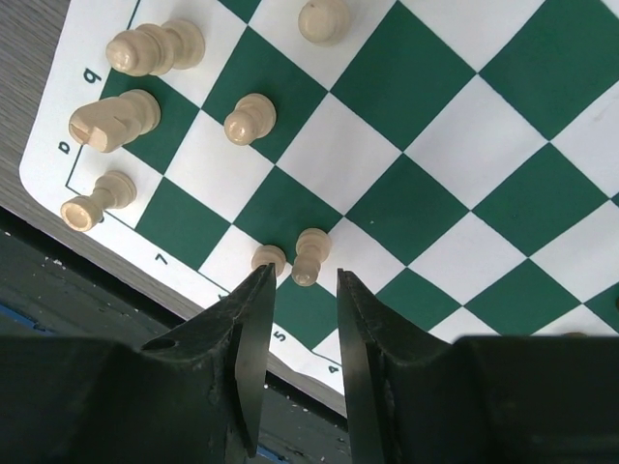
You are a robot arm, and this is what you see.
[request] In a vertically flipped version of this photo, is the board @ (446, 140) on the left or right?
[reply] right
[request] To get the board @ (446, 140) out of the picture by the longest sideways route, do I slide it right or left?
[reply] left
